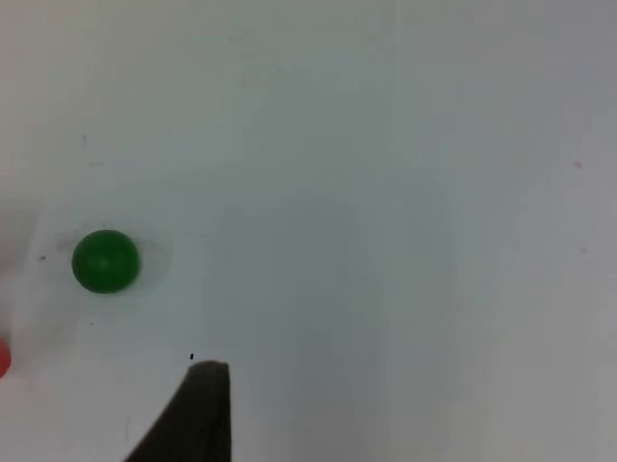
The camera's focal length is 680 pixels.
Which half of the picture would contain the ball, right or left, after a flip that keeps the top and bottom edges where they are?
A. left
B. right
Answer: B
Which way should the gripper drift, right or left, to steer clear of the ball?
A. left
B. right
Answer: B
